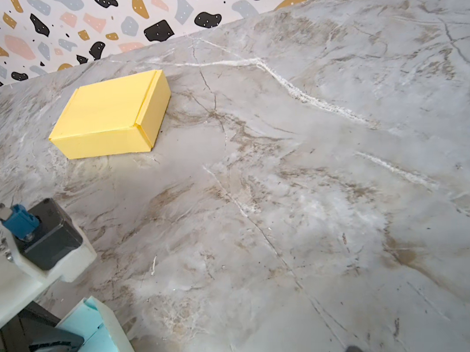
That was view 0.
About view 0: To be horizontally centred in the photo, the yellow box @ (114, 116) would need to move right.
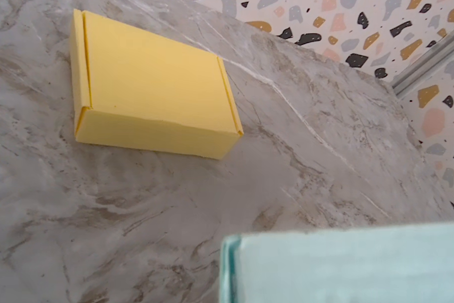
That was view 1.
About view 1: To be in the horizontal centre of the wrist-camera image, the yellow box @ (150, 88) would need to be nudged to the right.
